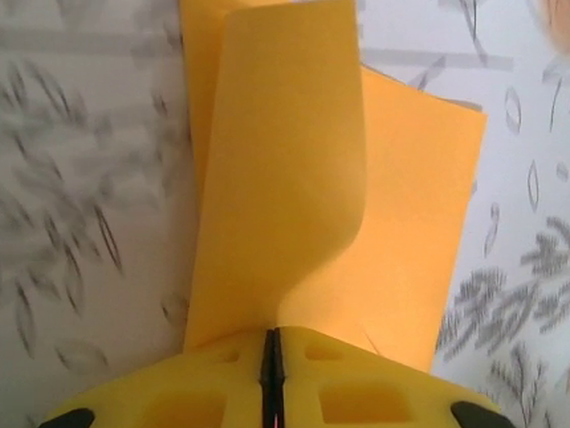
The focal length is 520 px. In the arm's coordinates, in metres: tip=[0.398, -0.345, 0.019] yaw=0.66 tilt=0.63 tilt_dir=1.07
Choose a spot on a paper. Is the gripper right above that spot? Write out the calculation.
Paper: pixel (365, 281)
Going straight down, the gripper lands at: (267, 345)
Gap right in the picture ~ 0.022 m
Gap up in the picture ~ 0.007 m
Picture right, in the arm's axes = (cos(yaw), sin(yaw)) = (cos(0.66), sin(0.66)) = (0.790, 0.613)
Picture up, in the arm's axes = (-sin(yaw), cos(yaw)) = (-0.613, 0.790)
Move = gap right * picture right + gap up * picture up = 0.022 * (0.790, 0.613) + 0.007 * (-0.613, 0.790) = (0.013, 0.019) m
Goal = tip + move = (0.398, -0.345) + (0.013, 0.019) = (0.411, -0.326) m
Length of the move = sqrt(0.013**2 + 0.019**2) = 0.023 m
Lined up (within 0.02 m)? 0.023 >= 0.02, so no
